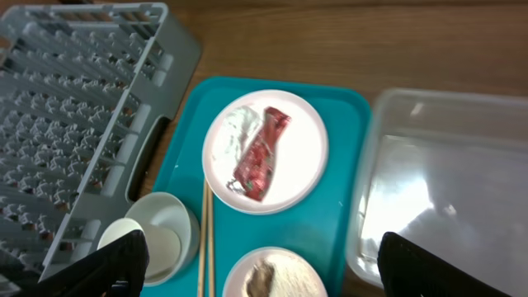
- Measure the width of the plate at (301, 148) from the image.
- About 182 mm, judging by the image.
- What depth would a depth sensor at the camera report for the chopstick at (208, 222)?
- About 390 mm from the camera.
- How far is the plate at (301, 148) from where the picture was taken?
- The depth is 375 mm.
